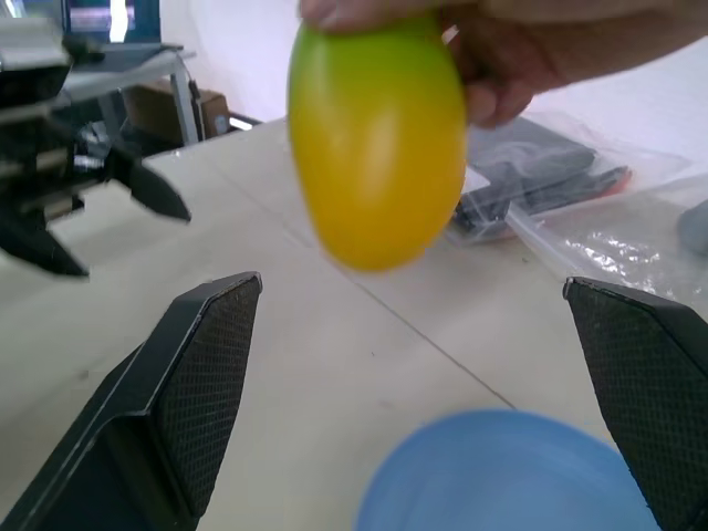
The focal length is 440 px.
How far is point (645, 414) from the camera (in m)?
0.07
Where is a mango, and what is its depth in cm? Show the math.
Location: (376, 138)
Edges: (371, 31), (386, 269)
Apparent size = √((386 - 371)² + (269 - 31)²) = 238 px
Real size ≈ 6.8 cm
Distance = focal length × real size / apparent size = 440 × 6.8 / 238 = 12.6 cm
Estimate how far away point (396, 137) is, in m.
0.12
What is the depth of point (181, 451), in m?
0.06
